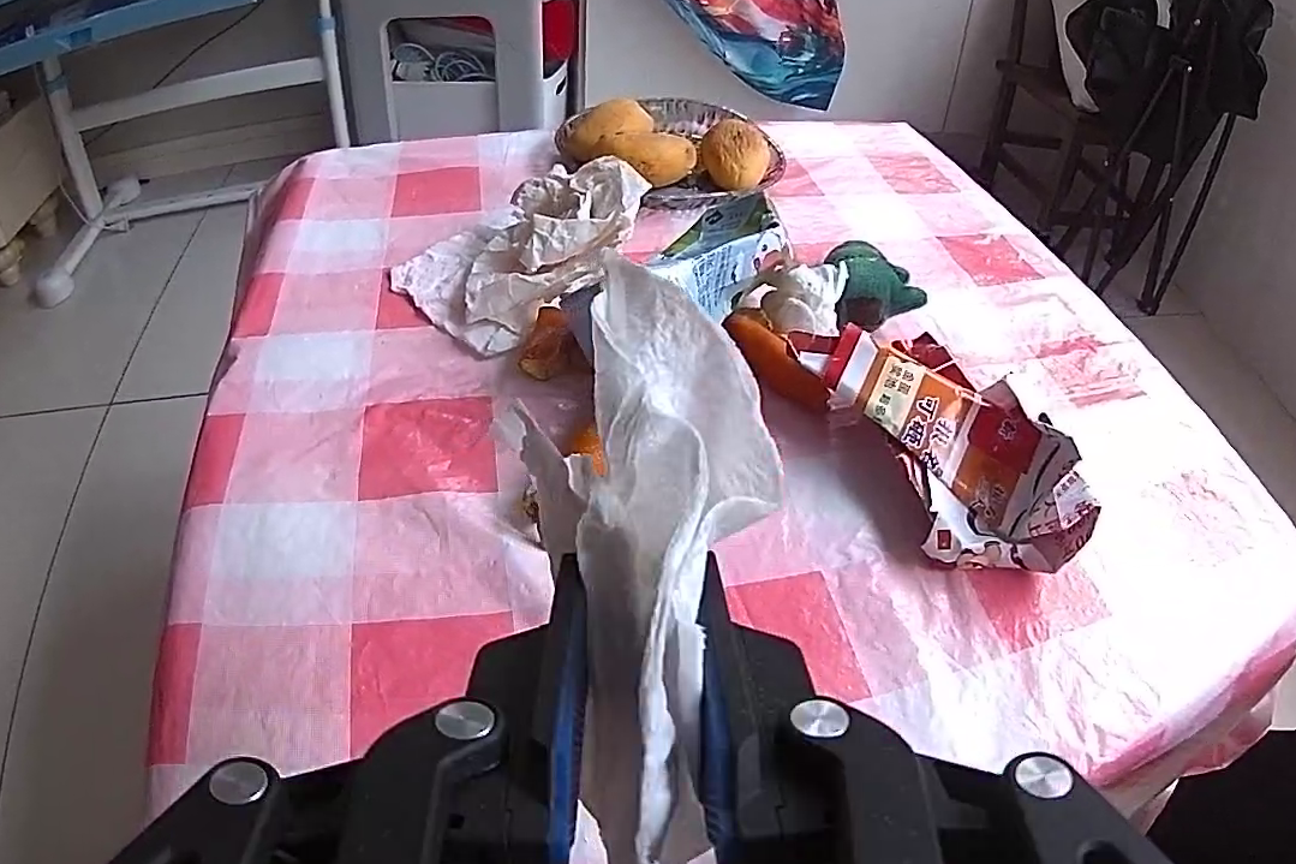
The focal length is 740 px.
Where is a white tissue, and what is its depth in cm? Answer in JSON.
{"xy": [482, 284], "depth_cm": 34.9}
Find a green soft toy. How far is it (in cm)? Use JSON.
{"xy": [882, 290], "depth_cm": 35.4}
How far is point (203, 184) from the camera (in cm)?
133.3
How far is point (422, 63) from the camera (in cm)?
116.6
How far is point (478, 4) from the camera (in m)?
1.056
